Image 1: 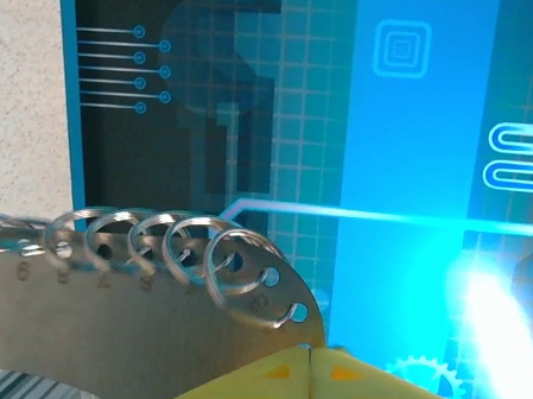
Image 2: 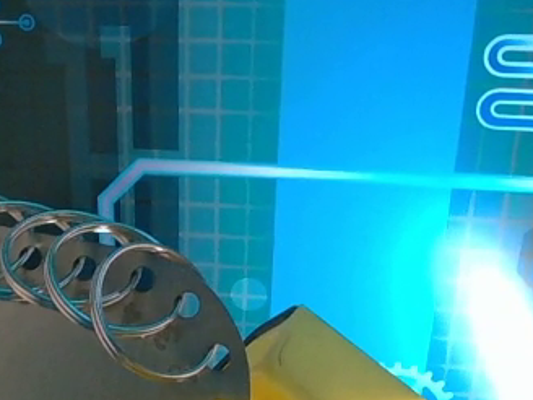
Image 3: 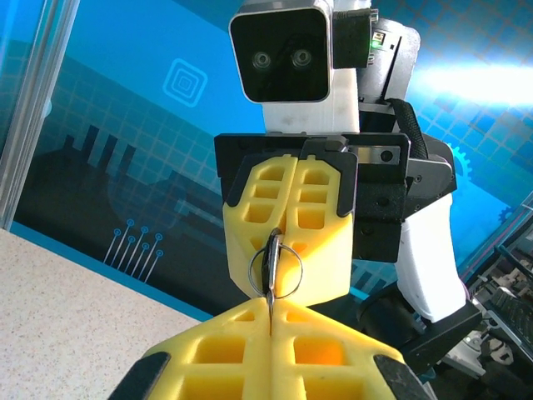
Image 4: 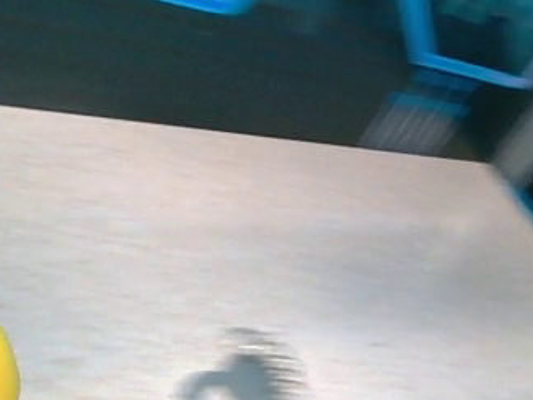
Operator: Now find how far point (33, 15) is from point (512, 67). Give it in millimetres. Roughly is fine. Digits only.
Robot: 601
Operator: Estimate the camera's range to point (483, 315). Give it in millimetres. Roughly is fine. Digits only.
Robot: 686
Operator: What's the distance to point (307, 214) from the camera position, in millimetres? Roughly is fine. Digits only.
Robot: 680
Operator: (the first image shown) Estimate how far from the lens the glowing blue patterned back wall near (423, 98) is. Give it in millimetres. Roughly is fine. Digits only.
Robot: 640
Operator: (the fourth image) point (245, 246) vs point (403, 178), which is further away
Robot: point (403, 178)
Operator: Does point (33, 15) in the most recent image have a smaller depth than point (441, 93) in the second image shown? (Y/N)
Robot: Y.
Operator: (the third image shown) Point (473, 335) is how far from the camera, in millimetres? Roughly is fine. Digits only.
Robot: 1308
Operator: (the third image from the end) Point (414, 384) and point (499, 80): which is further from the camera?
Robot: point (414, 384)
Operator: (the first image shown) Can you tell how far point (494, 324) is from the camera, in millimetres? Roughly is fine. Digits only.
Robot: 698
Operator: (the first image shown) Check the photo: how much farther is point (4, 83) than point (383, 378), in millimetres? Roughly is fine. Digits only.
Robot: 493
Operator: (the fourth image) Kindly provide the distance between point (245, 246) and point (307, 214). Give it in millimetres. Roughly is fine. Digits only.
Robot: 100
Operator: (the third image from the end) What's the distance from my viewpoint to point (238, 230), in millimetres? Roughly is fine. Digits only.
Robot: 730
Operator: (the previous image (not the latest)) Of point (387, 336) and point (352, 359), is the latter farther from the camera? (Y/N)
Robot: N.
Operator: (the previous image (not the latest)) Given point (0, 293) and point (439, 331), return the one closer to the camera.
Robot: point (439, 331)
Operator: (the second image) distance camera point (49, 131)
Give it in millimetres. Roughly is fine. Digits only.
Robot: 703
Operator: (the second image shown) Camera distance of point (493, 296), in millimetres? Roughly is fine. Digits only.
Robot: 740
